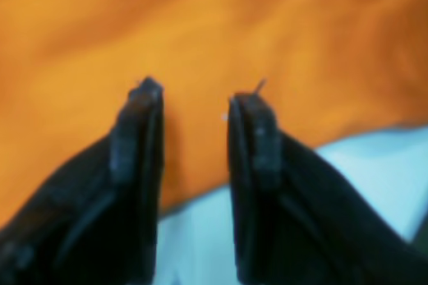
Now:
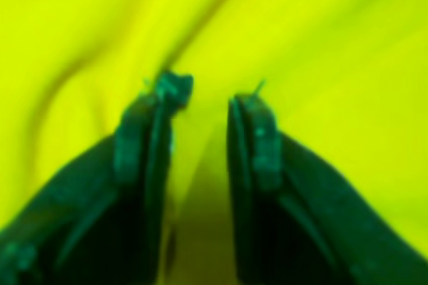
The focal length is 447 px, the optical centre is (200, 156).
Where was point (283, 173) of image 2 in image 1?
on the gripper
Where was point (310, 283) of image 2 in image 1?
on the gripper
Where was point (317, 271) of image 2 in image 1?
on the gripper
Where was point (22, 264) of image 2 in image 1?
on the gripper
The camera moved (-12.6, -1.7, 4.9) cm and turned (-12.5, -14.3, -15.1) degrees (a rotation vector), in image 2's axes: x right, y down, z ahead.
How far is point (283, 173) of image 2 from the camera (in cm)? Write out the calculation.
Same point in image 1: it moves with the camera, so can't triangulate
Depth by eye ≈ 8.1 cm
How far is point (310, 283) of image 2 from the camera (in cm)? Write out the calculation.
Same point in image 1: it moves with the camera, so can't triangulate
Depth by eye ≈ 7.3 cm
